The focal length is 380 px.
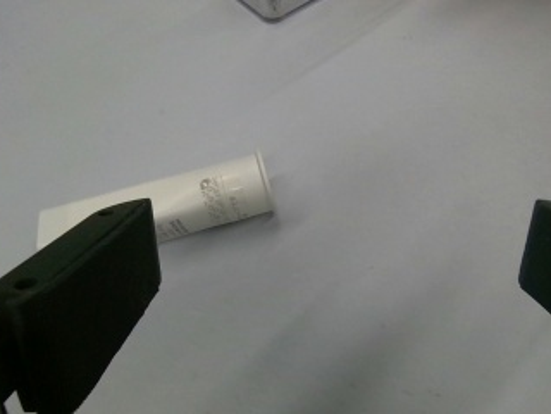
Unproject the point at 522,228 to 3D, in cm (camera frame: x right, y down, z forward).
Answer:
(10.2, 0.9, 14.5)

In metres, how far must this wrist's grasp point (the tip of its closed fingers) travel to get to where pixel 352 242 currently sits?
0.04

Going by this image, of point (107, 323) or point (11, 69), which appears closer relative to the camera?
point (107, 323)

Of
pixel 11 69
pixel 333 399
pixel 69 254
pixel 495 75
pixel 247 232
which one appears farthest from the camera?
pixel 11 69

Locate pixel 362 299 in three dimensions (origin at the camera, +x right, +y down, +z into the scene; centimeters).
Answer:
(3.3, 3.5, 14.0)

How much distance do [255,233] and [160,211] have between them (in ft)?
0.13

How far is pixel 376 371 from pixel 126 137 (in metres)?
0.16

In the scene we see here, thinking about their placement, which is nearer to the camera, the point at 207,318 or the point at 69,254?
the point at 69,254

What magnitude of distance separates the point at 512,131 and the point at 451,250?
72 millimetres

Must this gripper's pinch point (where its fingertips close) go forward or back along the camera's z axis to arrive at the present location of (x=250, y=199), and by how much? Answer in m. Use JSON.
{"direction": "forward", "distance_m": 0.033}

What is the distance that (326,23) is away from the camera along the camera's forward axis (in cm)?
22.0

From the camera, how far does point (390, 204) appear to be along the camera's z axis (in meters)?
0.16

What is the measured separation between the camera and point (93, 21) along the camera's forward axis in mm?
243

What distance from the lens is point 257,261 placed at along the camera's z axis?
0.503ft

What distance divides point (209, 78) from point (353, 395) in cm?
17.0

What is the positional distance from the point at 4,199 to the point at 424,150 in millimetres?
196

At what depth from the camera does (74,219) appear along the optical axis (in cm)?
14.5

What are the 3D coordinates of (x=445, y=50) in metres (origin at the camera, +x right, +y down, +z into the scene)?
(0.094, -0.087, 0.198)

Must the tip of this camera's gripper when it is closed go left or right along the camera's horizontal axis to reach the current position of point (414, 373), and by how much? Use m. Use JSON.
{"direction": "right", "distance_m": 0.028}

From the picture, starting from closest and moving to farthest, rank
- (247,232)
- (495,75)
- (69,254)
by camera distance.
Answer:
1. (69,254)
2. (247,232)
3. (495,75)

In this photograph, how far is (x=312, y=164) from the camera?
0.17 m

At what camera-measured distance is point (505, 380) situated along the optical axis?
121mm

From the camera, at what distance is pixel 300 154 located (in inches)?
6.94

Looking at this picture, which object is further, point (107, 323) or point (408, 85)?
point (408, 85)

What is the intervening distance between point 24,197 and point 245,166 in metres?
0.11

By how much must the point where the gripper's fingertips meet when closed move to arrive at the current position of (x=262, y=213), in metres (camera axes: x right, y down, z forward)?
(-0.026, -0.005, 0.040)

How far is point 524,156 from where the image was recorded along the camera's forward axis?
0.16 metres
